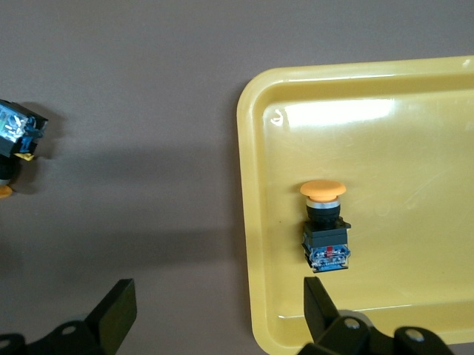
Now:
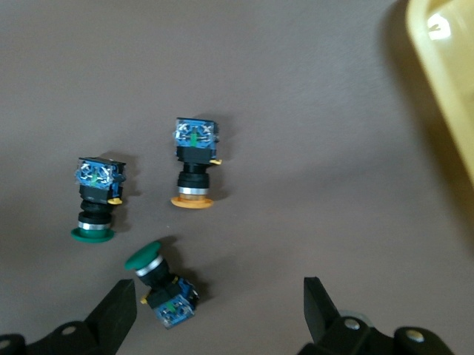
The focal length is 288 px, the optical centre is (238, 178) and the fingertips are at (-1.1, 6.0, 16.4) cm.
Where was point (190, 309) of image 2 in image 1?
out of view
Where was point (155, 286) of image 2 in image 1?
out of view
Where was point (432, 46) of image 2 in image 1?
[253, 131]
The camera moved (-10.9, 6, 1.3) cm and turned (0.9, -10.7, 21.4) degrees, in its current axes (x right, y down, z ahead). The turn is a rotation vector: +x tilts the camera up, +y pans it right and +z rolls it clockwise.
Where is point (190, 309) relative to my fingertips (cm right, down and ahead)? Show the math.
Same point in image 1: out of view, so can't triangulate
Depth by eye ≈ 27.2 cm
Right of the camera = (x - centre x) × depth / focal length = (190 - 238) × 27.2 / 288 = -4.5 cm
Down from the camera = (y - centre y) × depth / focal length = (309 - 178) × 27.2 / 288 = 12.4 cm
Offset = (right, down, depth) - fingertips = (-4.5, 12.4, 27.2) - (-1.1, 6.0, 16.4) = (-3.4, 6.4, 10.8) cm
Would the fingertips close on that exact spot? no
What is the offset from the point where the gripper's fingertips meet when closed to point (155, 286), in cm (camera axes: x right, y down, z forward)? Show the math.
Same point in image 1: out of view, so can't triangulate
Depth by eye ≈ 27.2 cm
Right of the camera ≈ -8.0 cm
Down from the camera ≈ 10.3 cm
Offset = (right, down, depth) - fingertips = (-8.0, 10.3, 27.2) - (-1.1, 6.0, 16.4) = (-6.9, 4.3, 10.8) cm
Would the fingertips close on that exact spot? no
